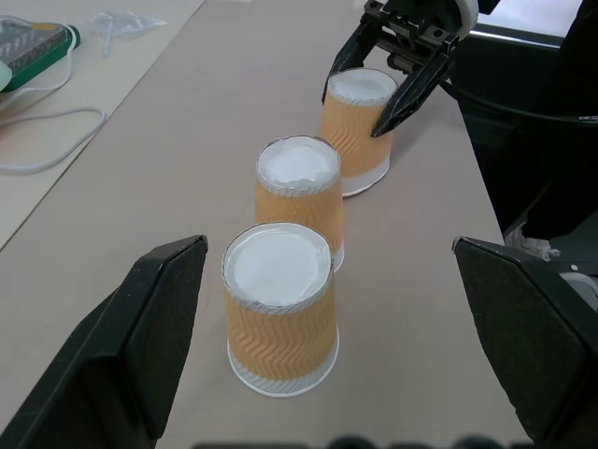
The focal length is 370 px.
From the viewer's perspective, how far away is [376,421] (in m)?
0.20

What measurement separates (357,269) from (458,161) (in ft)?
0.54

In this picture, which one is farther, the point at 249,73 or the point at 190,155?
the point at 249,73

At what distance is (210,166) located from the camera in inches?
13.46

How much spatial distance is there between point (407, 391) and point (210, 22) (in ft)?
1.92

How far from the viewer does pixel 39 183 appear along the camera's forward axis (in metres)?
0.33

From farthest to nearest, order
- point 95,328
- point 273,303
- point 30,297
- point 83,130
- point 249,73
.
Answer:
point 249,73 → point 83,130 → point 30,297 → point 273,303 → point 95,328

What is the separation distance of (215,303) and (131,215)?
4.57 inches

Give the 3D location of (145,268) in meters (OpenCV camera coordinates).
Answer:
(-0.031, 0.009, 0.074)

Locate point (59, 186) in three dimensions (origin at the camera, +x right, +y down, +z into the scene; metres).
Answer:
(-0.216, -0.036, 0.326)

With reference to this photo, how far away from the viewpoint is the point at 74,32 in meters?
0.50

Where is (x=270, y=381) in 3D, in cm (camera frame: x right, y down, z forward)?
(-1.5, 8.0, 18.9)

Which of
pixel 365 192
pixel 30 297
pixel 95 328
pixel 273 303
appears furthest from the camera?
pixel 365 192

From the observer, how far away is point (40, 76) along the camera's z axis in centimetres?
45.6

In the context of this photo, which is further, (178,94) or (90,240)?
(178,94)

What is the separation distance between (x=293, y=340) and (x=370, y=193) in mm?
181

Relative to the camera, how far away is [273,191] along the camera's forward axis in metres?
0.21

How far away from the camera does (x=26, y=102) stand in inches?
16.37

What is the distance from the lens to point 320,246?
0.543ft

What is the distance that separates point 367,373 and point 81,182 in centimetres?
29.1

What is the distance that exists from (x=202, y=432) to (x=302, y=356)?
0.07 m

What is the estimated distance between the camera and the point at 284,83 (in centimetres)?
44.4
